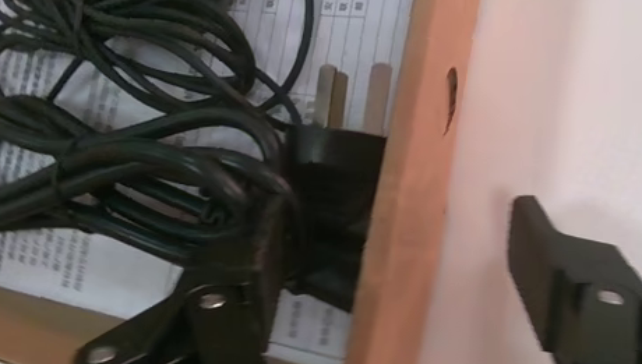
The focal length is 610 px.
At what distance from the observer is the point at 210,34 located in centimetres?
19.8

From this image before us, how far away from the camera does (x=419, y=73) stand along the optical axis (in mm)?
135

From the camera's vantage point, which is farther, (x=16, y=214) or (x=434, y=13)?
(x=16, y=214)

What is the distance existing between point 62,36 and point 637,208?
0.615 feet

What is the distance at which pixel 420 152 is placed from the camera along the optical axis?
14.4 cm

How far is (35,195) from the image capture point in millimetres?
201

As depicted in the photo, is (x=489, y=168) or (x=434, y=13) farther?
(x=489, y=168)

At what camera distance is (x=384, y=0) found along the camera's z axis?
19.2cm

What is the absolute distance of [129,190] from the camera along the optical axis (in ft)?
0.638

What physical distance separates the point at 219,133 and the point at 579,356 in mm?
141

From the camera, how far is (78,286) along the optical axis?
0.748 feet

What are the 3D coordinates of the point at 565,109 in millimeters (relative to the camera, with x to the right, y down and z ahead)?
(70, -21, 170)

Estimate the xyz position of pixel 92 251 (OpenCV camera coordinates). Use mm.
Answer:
(-82, 25, 226)

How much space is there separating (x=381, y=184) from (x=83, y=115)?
142 millimetres

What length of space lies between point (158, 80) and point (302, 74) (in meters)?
0.048

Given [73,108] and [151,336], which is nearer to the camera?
[151,336]

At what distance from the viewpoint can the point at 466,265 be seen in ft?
0.581
